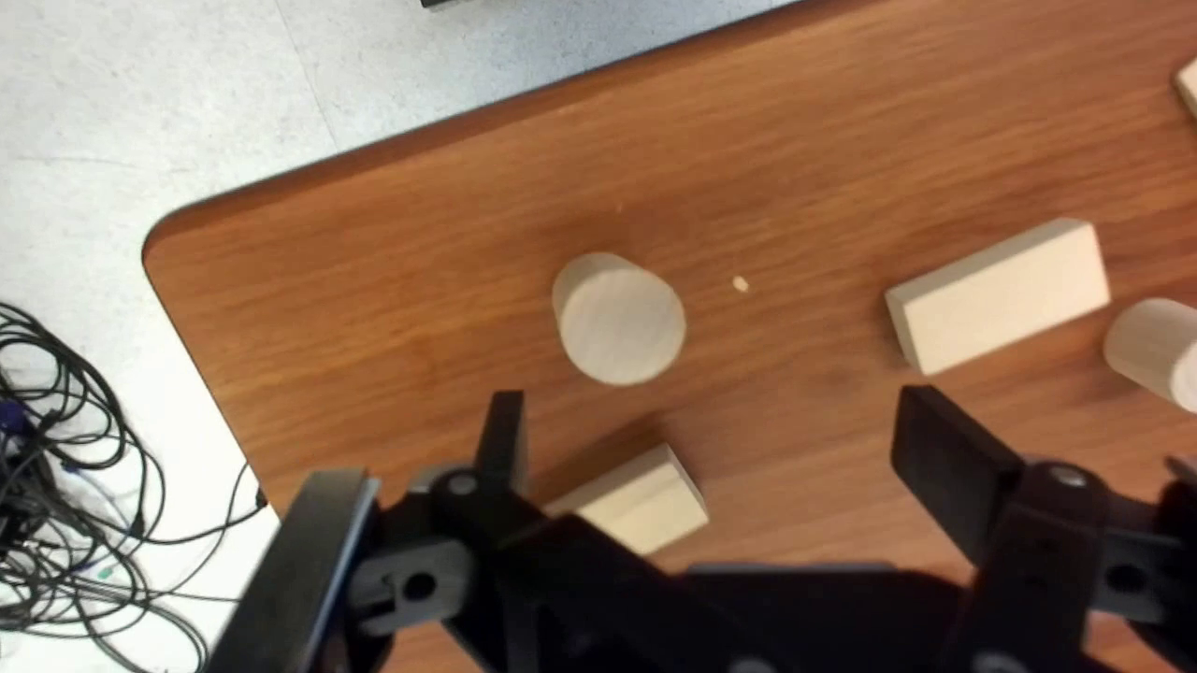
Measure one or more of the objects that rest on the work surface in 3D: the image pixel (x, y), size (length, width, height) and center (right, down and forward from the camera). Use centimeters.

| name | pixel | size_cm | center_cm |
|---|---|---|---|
| wooden cylinder | [620, 323] | [3.7, 3.6, 3.4] | [0.7, -1.0, 21.8] |

